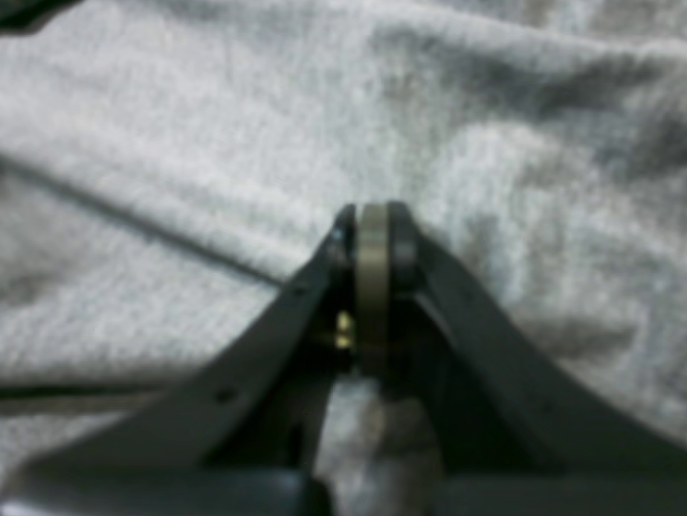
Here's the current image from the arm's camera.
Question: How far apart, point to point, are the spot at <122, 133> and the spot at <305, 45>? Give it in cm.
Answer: Roughly 7.4 cm in a straight line.

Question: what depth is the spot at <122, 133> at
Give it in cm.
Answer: Its depth is about 15.4 cm.

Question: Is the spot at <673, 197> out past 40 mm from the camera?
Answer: Yes

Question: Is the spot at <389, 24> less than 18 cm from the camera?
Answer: Yes

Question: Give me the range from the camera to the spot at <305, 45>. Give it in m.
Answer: That's 0.133 m.

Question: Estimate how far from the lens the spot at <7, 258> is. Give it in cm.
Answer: That's 15.7 cm.

